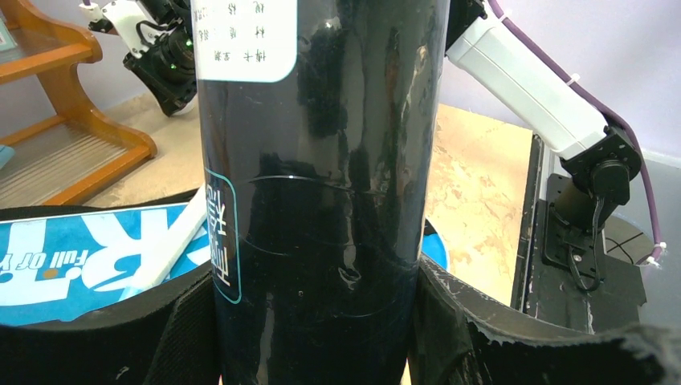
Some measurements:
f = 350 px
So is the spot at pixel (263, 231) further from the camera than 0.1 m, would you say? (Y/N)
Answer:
N
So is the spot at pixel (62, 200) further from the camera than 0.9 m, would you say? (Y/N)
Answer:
N
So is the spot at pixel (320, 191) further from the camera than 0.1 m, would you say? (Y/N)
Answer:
N
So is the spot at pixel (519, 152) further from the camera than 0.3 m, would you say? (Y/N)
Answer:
Y
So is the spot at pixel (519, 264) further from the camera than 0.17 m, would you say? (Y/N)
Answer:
Y
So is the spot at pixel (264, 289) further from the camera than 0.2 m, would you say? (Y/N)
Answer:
N
